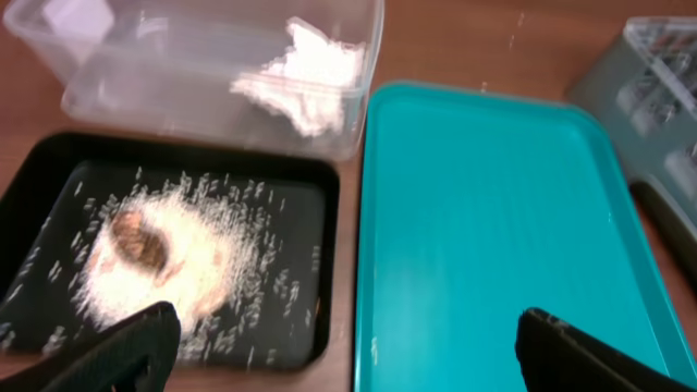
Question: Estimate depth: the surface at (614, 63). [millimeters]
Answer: About 421 millimeters.

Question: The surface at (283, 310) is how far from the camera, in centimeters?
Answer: It's roughly 29.8 centimeters from the lens.

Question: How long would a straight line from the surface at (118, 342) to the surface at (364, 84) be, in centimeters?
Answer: Straight line: 26.8 centimeters.

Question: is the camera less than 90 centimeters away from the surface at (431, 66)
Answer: yes

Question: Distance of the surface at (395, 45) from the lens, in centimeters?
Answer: Its depth is about 49.7 centimeters.

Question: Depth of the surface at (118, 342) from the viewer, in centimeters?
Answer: 7.1 centimeters.

